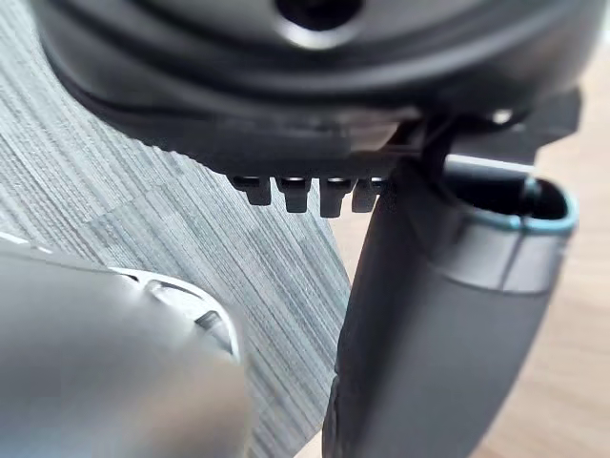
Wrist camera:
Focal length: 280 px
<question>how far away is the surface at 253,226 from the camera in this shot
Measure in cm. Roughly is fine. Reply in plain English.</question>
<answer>Around 56 cm.</answer>
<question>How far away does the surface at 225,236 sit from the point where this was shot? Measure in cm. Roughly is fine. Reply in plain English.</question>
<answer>I'd estimate 54 cm.</answer>
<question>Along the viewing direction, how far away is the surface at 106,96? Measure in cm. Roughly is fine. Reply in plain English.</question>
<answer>Around 5 cm.</answer>
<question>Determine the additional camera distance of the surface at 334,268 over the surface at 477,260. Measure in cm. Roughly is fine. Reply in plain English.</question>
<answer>by 59 cm</answer>
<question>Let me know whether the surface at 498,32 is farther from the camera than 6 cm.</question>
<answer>no</answer>
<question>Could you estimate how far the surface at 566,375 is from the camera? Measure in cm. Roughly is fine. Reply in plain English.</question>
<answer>25 cm, roughly.</answer>
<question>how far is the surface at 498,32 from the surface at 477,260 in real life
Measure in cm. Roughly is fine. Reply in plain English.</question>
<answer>Around 3 cm, point to point.</answer>
